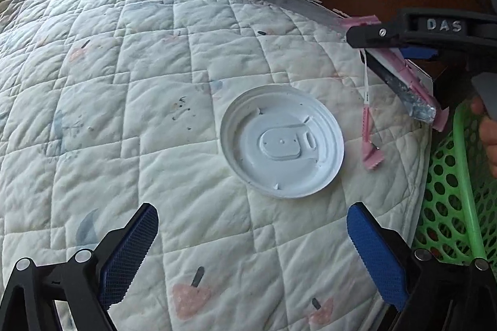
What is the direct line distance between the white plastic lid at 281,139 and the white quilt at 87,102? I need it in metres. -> About 0.177 m apart.
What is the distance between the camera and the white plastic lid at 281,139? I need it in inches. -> Somewhere near 7.6 in.
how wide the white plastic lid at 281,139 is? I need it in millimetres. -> 96 mm, roughly.
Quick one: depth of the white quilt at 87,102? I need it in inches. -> Estimated at 7.3 in.
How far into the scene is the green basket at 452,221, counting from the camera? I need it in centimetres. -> The depth is 16.1 cm.
